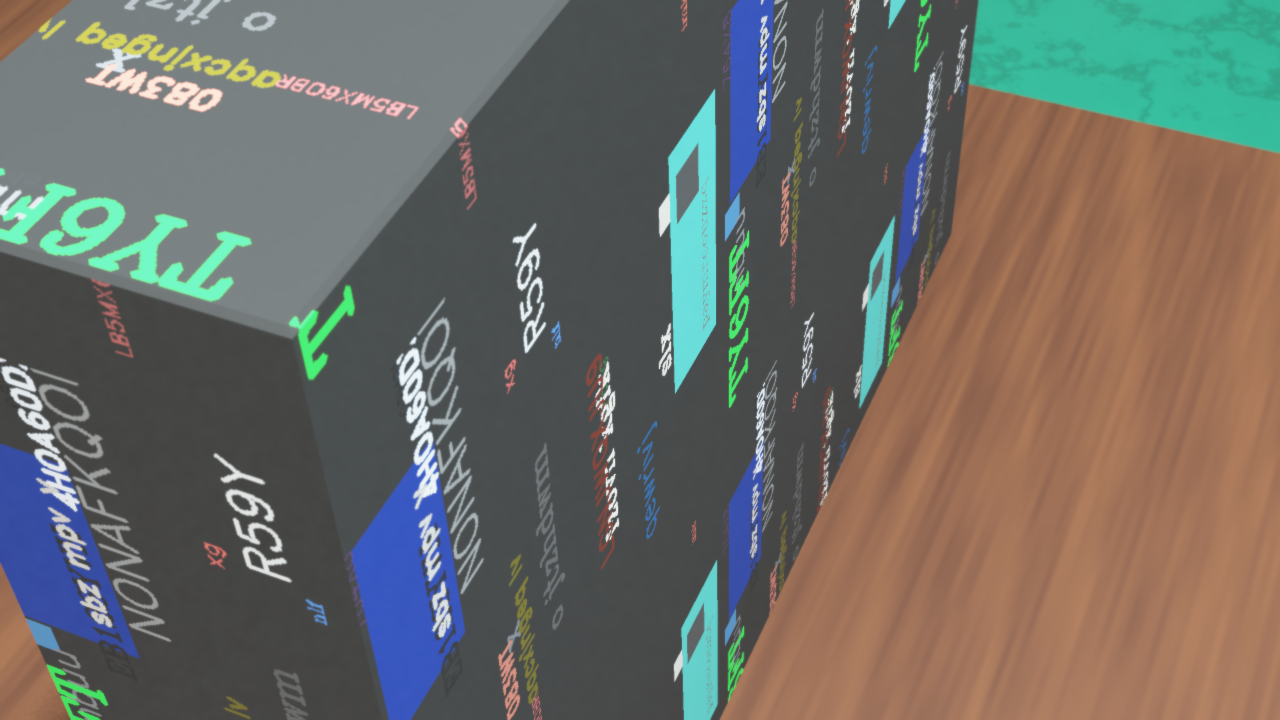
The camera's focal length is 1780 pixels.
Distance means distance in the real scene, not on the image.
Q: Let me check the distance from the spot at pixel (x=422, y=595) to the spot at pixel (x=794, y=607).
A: 0.20 m
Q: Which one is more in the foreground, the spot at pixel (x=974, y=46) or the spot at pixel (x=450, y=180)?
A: the spot at pixel (x=450, y=180)
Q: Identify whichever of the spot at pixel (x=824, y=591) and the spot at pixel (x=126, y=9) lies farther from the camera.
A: the spot at pixel (x=824, y=591)
